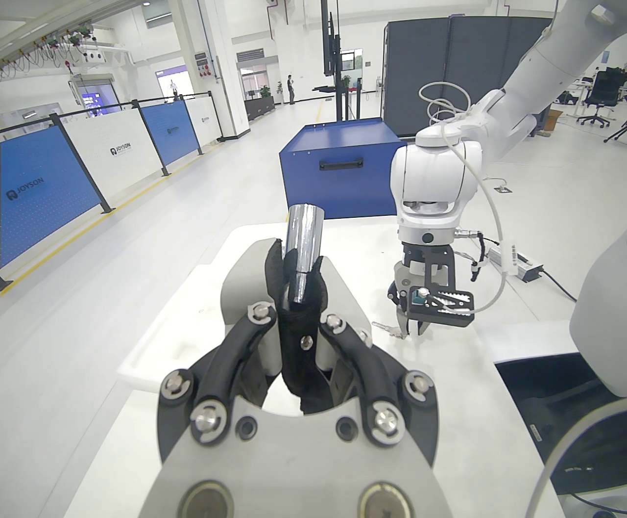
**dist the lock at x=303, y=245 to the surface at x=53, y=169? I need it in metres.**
About 3.843 metres.

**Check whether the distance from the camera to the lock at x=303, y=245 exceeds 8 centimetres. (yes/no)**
Yes.

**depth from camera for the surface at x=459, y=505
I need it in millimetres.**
About 230 millimetres.

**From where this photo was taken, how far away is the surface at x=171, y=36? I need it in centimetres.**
About 515.8 centimetres.

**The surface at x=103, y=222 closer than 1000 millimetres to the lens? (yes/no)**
No.

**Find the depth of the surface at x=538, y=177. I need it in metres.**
About 2.325 metres.

